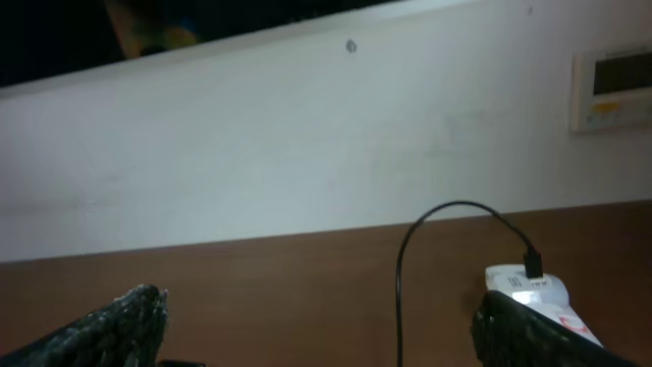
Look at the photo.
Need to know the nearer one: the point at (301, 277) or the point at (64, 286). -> The point at (301, 277)
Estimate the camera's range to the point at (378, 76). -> Roughly 56.9 centimetres
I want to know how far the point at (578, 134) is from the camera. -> Roughly 55.3 centimetres
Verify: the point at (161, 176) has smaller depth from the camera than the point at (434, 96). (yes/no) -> No
